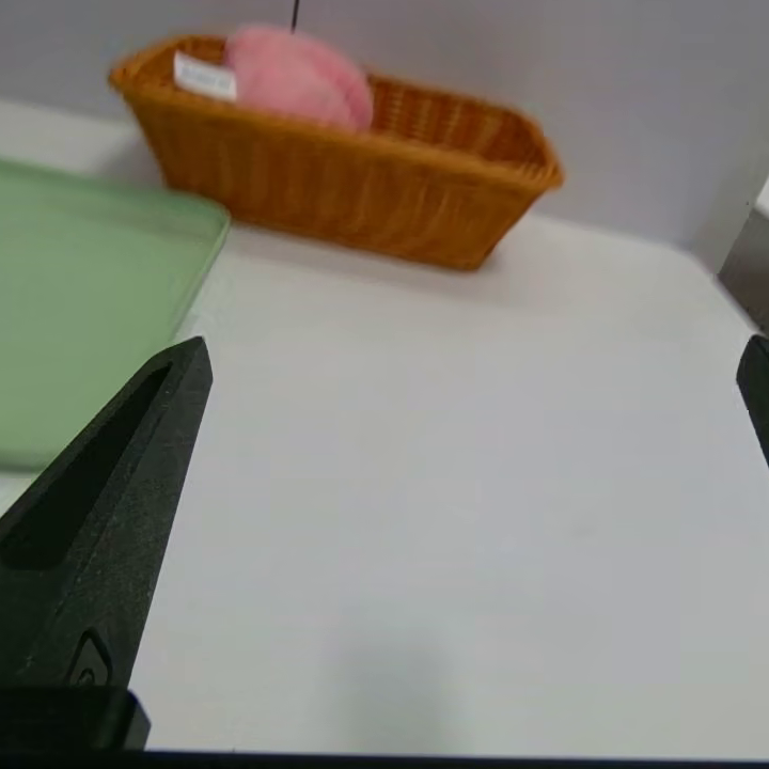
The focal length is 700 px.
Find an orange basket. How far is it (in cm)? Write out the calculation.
Position in the image: (354, 192)
Edge pixels: (128, 107), (535, 200)
Size in the image = √((535 − 128)² + (200 − 107)²) = 417 px
Actual size ≈ 25.5 cm
Distance = focal length × actual size ÷ size in the image = 700 × 25.5 ÷ 417 = 42.8 cm
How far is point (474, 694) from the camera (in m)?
0.225
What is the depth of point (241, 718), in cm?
20.1
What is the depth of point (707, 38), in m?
0.558
